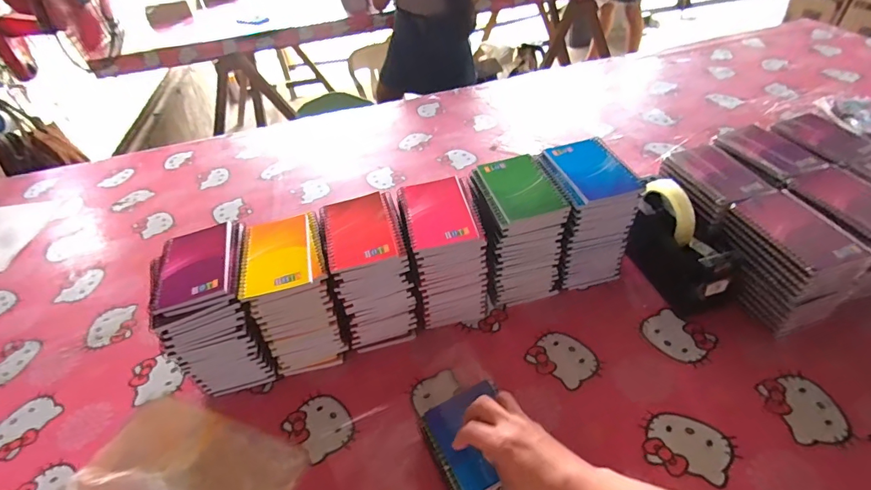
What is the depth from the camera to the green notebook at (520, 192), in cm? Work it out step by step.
Opposite edges: (512, 157), (551, 224)
Actual size parallel to the image plane ≈ 10.4 cm
Apparent size = √((551 − 512)² + (224 − 157)²) = 78 px
Focal length ≈ 430 px
Distance from the camera = focal length × actual size / apparent size = 430 × 10.4 / 78 = 57.3 cm
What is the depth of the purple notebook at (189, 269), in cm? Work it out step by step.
Opposite edges: (238, 224), (153, 315)
Actual size parallel to the image plane ≈ 15.3 cm
Apparent size = √((238 − 153)² + (315 − 224)²) = 125 px
Distance from the camera = focal length × actual size / apparent size = 430 × 15.3 / 125 = 52.6 cm
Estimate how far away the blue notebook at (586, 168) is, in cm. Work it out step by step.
Opposite edges: (542, 153), (641, 190)
Actual size parallel to the image plane ≈ 14.4 cm
Apparent size = √((641 − 542)² + (190 − 153)²) = 106 px
Distance from the camera = focal length × actual size / apparent size = 430 × 14.4 / 106 = 58.4 cm
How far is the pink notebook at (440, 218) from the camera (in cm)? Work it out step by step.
Opposite edges: (424, 183), (440, 251)
Actual size parallel to the image plane ≈ 9.1 cm
Apparent size = √((440 − 424)² + (251 − 183)²) = 70 px
Distance from the camera = focal length × actual size / apparent size = 430 × 9.1 / 70 = 55.9 cm
